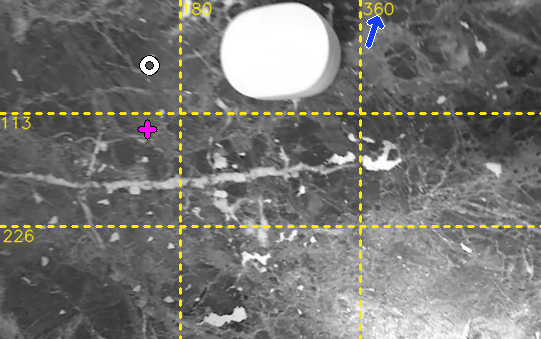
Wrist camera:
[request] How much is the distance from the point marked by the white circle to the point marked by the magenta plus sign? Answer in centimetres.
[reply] 3.7
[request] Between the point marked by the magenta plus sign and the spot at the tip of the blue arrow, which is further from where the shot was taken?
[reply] point marked by the magenta plus sign
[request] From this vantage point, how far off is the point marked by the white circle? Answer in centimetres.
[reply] 28.3
